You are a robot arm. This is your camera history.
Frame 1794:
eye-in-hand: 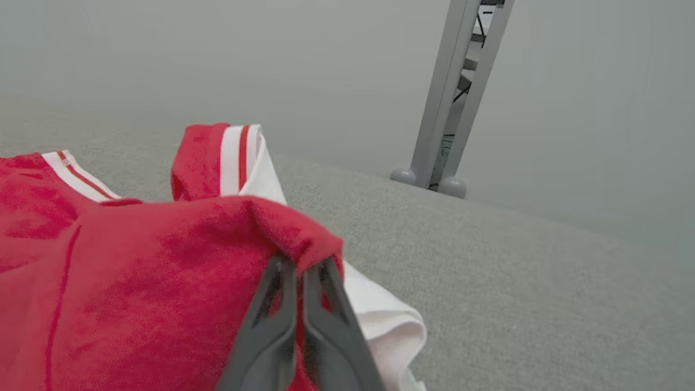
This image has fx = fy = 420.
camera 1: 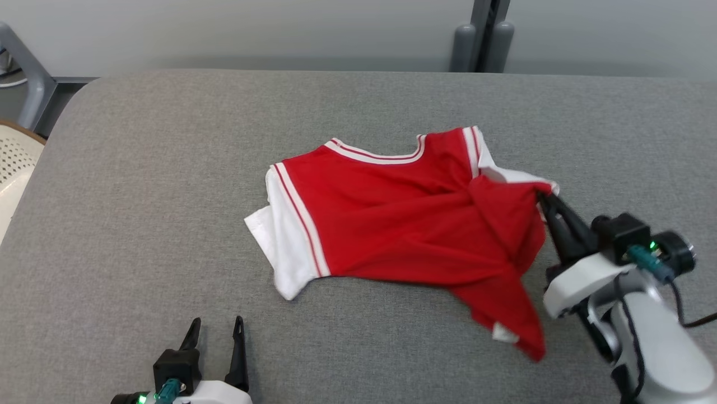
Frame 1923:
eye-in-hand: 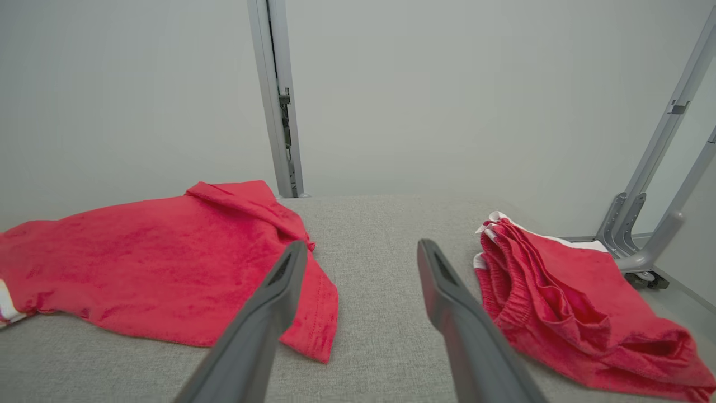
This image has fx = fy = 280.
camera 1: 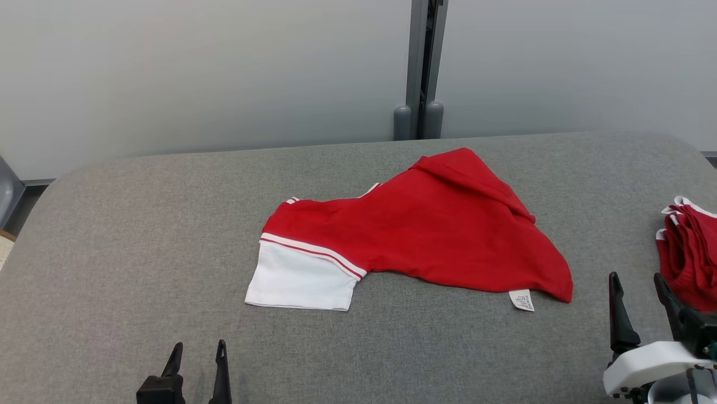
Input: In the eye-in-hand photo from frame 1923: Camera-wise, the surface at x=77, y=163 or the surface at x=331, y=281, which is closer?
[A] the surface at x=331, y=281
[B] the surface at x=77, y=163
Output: [A]
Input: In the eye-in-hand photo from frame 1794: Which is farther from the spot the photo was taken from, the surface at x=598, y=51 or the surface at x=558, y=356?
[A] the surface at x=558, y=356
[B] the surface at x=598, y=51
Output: [B]
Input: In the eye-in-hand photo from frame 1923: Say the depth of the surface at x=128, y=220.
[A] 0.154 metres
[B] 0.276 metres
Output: [B]
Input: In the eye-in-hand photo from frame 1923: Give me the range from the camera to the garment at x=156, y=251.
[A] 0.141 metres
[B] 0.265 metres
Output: [B]
